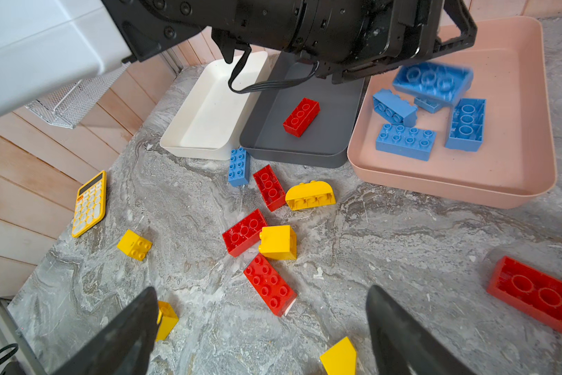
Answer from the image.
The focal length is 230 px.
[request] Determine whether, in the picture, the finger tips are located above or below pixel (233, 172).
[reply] below
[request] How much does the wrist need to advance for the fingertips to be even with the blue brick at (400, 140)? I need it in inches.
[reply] 8.9 in
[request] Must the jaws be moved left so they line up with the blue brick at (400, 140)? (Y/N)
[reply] N
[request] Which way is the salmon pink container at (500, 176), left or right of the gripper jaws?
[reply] right
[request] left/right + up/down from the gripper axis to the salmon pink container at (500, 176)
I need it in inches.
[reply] right by 10.7 in, down by 1.6 in
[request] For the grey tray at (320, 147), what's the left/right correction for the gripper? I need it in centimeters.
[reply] right by 10.0 cm
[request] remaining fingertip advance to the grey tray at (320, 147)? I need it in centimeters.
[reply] 28.6 cm
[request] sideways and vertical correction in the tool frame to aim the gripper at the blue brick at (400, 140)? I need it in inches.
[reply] right by 7.5 in, down by 0.9 in
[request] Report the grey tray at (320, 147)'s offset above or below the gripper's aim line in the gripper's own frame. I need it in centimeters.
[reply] down by 5.8 cm
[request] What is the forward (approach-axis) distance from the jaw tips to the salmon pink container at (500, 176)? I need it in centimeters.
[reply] 16.3 cm
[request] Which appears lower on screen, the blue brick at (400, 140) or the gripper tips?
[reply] the gripper tips
